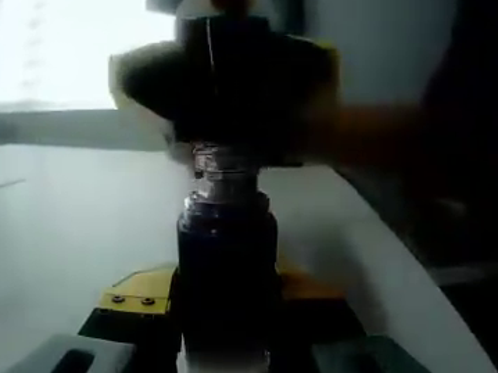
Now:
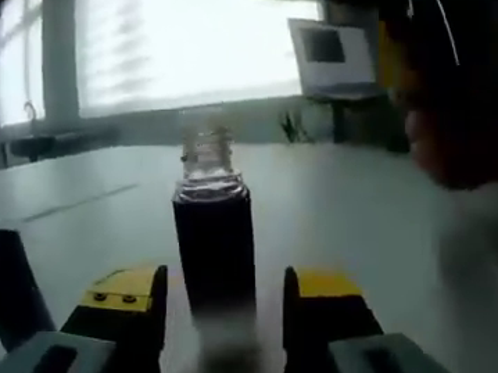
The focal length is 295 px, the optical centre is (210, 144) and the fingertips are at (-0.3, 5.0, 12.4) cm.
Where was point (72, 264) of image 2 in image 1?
out of view
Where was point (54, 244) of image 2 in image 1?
out of view
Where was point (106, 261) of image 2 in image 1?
[4, 248]
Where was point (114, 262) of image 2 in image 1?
[14, 250]
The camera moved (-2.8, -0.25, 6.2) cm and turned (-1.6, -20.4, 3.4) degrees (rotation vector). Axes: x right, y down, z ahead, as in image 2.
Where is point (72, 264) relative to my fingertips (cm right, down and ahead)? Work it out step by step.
Same point in image 1: out of view, so can't triangulate
Depth by eye ≈ 22.9 cm
Right of the camera ≈ -12.4 cm
Down from the camera ≈ 10.8 cm
Offset = (right, down, depth) - fingertips = (-12.4, 10.8, 22.9) - (-0.3, 5.0, 12.4) = (-12.1, 5.8, 10.5) cm
Between the fingers? no
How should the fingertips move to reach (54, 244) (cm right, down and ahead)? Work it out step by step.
Same point in image 1: out of view, so can't triangulate
Depth by eye ≈ 27.1 cm
Right of the camera ≈ -16.7 cm
Down from the camera ≈ 10.8 cm
Offset = (right, down, depth) - fingertips = (-16.7, 10.8, 27.1) - (-0.3, 5.0, 12.4) = (-16.4, 5.8, 14.7) cm
Between the fingers? no
